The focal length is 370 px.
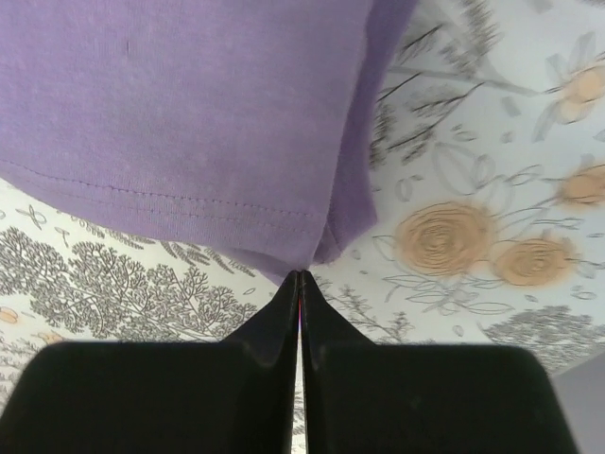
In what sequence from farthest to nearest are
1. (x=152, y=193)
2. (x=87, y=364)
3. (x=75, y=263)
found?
(x=75, y=263) > (x=152, y=193) > (x=87, y=364)

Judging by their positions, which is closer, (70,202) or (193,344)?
(193,344)

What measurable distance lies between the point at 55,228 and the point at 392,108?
159 millimetres

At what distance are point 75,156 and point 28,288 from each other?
9.4 centimetres

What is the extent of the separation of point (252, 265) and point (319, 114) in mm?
77

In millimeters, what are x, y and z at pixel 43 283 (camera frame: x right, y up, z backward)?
(-139, -28, -197)

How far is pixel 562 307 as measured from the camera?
0.564 ft

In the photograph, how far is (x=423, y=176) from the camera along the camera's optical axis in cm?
13.9

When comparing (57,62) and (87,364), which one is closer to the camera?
(87,364)

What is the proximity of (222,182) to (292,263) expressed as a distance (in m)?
0.047

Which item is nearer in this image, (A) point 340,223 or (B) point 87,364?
(B) point 87,364

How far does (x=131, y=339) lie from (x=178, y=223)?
9.8 cm

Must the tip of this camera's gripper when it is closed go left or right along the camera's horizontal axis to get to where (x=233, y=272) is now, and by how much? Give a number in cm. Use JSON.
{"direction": "left", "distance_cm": 3.2}

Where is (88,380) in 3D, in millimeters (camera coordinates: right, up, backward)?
(-18, -13, -32)

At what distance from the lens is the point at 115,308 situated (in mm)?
204

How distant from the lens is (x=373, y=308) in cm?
18.4

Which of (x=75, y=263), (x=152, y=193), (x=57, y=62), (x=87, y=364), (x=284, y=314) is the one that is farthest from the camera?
(x=75, y=263)

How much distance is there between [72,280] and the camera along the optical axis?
19.3 cm

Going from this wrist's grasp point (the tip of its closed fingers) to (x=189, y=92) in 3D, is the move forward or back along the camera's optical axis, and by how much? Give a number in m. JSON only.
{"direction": "back", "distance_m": 0.018}

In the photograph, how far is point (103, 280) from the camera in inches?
7.51

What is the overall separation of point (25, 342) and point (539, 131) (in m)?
0.297

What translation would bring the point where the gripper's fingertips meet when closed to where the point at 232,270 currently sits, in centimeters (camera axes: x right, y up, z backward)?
(-3.2, 0.0, -2.8)

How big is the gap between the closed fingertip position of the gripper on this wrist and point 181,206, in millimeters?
60

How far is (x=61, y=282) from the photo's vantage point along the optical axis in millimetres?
195

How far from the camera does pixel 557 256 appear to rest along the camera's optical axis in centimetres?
15.5

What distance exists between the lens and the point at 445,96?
0.121 meters

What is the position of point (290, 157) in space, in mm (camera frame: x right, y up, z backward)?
(-5, 28, -141)
